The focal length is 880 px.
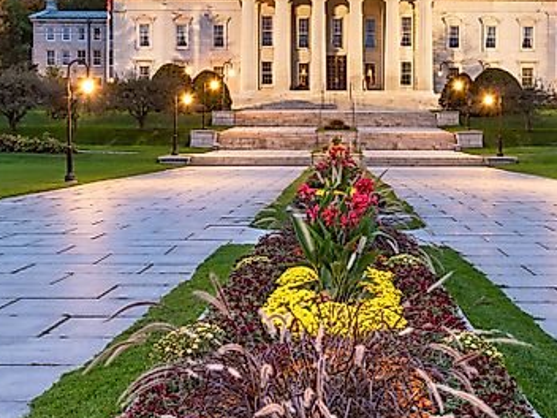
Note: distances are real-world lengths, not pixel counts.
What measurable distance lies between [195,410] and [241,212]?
13205 mm

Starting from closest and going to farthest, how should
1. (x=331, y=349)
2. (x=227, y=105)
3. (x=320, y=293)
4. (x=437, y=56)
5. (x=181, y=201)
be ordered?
(x=331, y=349) < (x=320, y=293) < (x=181, y=201) < (x=227, y=105) < (x=437, y=56)

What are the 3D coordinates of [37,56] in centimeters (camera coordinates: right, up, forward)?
(-1990, 1270, 7362)

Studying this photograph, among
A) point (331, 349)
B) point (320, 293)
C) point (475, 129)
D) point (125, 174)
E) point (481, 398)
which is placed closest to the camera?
point (331, 349)

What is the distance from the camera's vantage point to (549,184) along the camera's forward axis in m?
23.4

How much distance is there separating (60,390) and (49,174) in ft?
73.9

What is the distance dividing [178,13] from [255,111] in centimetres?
2138

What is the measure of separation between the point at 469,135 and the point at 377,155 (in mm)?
7782

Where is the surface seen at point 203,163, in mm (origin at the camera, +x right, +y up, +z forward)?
(-2803, 1717, 33244)

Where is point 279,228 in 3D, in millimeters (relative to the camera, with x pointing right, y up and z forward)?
(20, -250, 11309)

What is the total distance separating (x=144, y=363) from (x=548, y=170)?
25.1m

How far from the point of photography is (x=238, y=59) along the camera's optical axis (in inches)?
2665

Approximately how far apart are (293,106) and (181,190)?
33326 mm

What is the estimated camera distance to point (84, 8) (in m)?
80.6

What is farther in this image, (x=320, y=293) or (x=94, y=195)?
(x=94, y=195)

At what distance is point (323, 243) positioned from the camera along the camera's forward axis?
642cm

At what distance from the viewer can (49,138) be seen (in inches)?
1512

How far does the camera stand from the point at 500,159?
108 ft

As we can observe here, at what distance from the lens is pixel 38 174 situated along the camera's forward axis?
27150 mm

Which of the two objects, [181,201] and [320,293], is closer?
[320,293]

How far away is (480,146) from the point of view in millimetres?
40363

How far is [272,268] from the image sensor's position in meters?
8.05

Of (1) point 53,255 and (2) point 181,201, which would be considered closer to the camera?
(1) point 53,255
